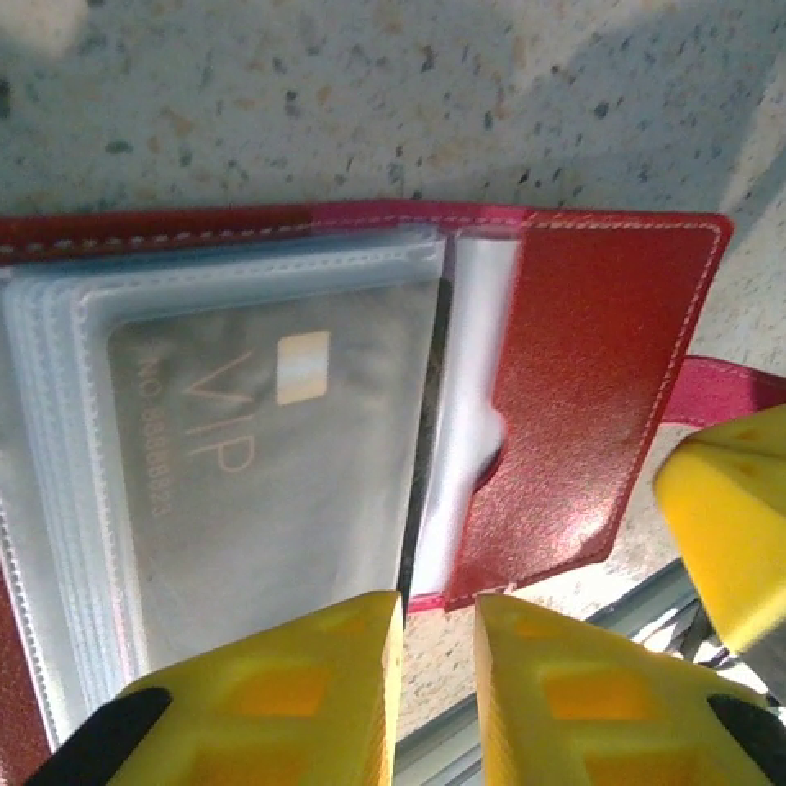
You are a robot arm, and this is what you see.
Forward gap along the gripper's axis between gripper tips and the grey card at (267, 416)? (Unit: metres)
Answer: 0.015 metres
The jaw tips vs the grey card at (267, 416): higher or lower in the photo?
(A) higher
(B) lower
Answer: B
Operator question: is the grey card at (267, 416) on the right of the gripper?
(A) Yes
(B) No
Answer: B
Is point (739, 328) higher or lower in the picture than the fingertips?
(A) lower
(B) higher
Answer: B
